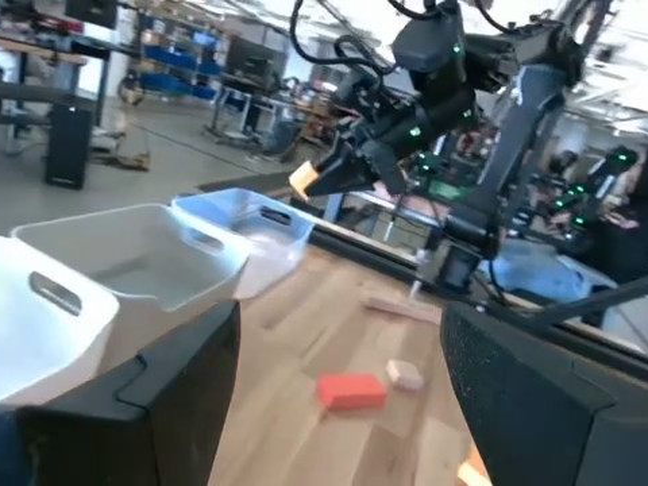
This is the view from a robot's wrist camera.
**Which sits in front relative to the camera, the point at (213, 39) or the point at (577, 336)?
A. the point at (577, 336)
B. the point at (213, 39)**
A. the point at (577, 336)

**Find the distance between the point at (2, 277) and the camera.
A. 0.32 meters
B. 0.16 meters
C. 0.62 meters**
A. 0.32 meters

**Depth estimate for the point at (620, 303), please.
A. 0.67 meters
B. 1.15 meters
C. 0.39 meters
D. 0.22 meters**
A. 0.67 meters

